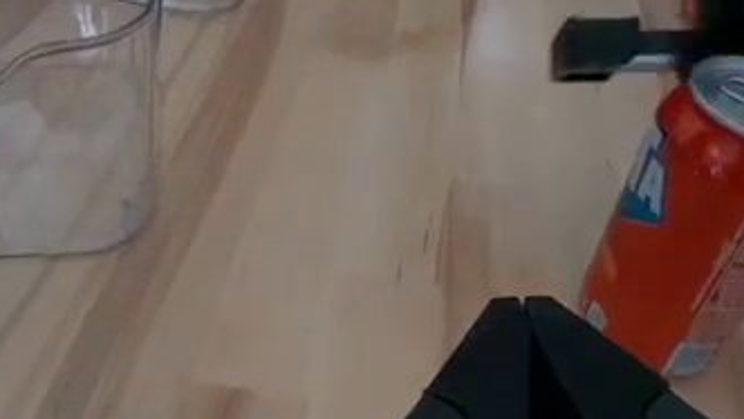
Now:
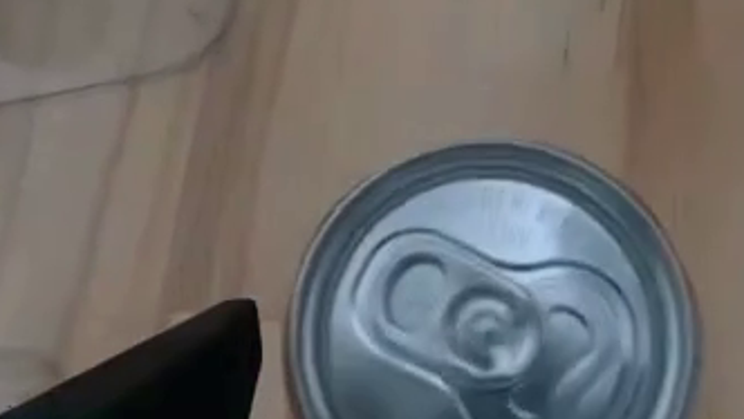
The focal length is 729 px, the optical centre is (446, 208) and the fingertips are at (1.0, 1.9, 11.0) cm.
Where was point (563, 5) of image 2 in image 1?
[398, 243]
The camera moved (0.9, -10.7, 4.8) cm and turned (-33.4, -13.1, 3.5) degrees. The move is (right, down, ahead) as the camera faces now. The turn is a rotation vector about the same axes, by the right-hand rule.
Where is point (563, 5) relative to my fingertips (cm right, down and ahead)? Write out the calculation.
Match in image 1: (398, 243)
Lens distortion: small
With the camera's turn undone = (398, 243) rotated by (33.4, 13.1, -3.5) degrees = (565, -231)
Shift in y = -231 - 5 = -236 px
Pixels from centre = -231 - 208 = -439 px
Depth = (focal length * move down - pixels from centre * move ahead) / shift = (729 * (-10.7) - (-439) * 4.8) / (-236) = (-7800.3 - (-2107.2)) / (-236) = -5693.1 / (-236) = 24.1 cm
Right of the camera = (x - centre x) * depth / focal length = (563 - 446) * 24.1 / 729 = 3.9 cm
Down from the camera = (y - centre y) * depth / focal length = (5 - 208) * 24.1 / 729 = -6.7 cm
From the fingertips = (right, down, depth) - fingertips = (3.9, -6.7, 24.1) - (1.0, 1.9, 11.0) = (2.9, -8.6, 13.1) cm
Would closing now pinch that exact spot? no
